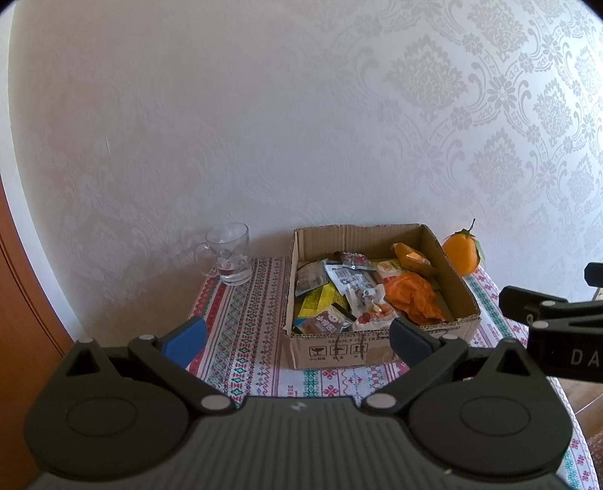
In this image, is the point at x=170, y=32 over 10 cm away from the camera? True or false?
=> True.
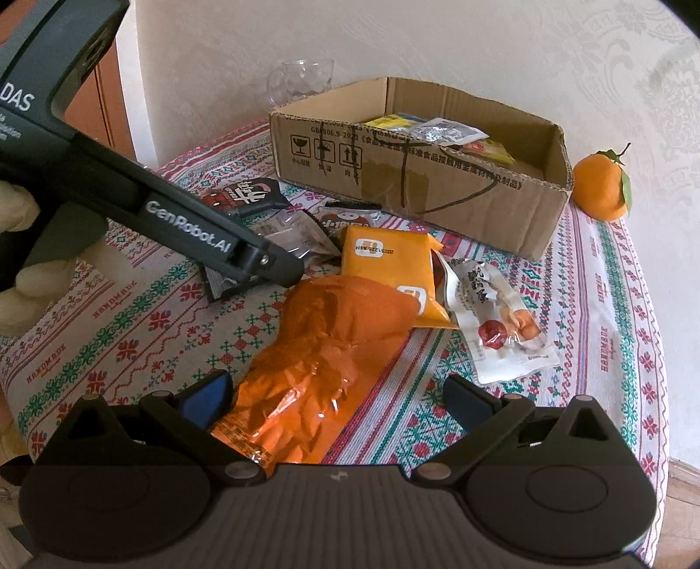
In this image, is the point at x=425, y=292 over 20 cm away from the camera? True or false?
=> False.
